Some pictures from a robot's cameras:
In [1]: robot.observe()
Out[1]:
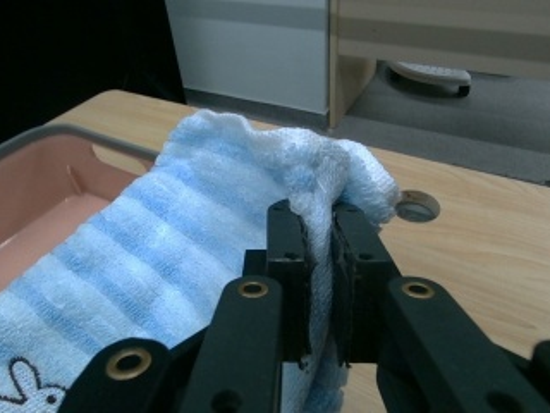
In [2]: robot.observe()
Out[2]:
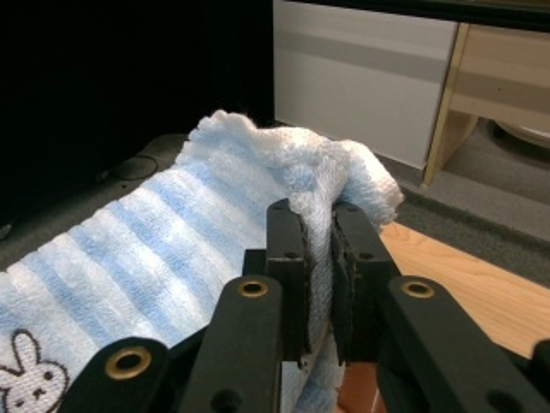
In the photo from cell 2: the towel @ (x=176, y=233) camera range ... 15 cm
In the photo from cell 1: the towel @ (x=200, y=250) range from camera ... 13 cm
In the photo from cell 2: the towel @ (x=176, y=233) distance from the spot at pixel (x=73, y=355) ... 6 cm
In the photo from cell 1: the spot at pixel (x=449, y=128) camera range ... 150 cm
